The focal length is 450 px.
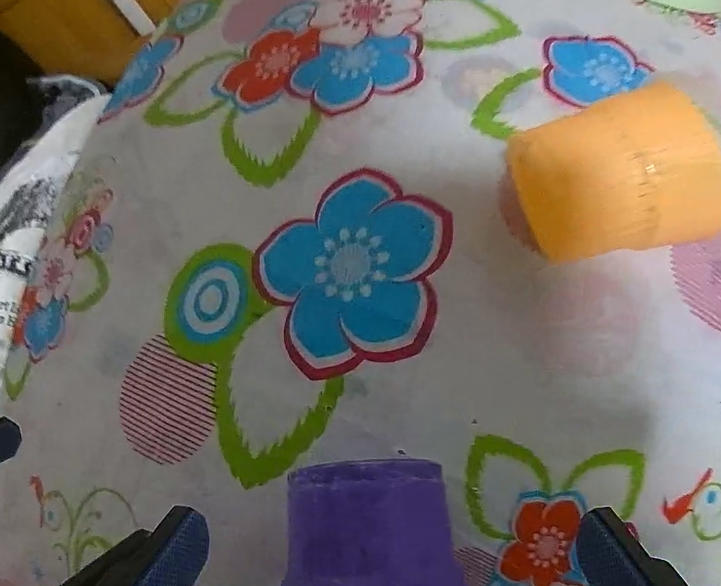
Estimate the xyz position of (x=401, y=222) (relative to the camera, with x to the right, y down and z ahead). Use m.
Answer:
(0.018, -0.031, 0.196)

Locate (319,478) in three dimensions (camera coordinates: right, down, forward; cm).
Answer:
(-1.3, 5.5, 12.4)

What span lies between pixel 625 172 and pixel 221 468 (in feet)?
0.649

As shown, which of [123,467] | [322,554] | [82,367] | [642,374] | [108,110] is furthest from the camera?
[108,110]

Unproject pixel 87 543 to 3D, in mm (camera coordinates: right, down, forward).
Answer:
(-152, 124, 179)

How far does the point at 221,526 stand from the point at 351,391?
0.279ft

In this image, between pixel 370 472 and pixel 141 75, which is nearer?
pixel 370 472

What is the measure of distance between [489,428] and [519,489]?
28 mm

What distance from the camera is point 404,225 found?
19.6cm

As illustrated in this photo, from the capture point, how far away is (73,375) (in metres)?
0.208

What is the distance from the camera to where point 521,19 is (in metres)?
0.228

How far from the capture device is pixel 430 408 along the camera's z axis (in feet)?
0.557

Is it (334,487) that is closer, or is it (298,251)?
(334,487)

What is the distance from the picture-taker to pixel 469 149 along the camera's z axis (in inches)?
7.98

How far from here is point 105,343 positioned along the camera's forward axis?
0.685ft

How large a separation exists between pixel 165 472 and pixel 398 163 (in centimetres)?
18.2

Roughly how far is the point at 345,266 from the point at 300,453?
0.268ft

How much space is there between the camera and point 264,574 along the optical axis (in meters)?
0.160

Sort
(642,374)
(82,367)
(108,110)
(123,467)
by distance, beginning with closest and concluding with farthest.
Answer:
(642,374)
(123,467)
(82,367)
(108,110)

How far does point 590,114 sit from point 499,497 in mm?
152

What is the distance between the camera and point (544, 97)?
206 mm

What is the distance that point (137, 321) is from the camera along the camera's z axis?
208 millimetres

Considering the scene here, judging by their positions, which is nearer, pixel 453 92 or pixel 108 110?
pixel 453 92
